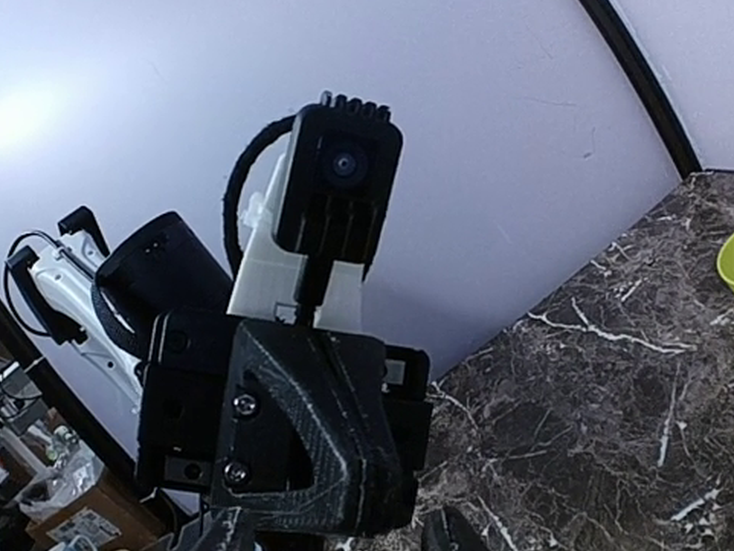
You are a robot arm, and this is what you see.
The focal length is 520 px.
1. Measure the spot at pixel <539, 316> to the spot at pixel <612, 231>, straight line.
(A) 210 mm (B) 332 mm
A
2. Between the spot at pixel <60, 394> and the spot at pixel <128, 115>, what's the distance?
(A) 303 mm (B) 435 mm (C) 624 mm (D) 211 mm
B
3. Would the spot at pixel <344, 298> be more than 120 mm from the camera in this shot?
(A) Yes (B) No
A
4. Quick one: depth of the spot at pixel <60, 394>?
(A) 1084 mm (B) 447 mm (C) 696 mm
C
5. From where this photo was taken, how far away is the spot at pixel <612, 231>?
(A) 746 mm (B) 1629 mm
A
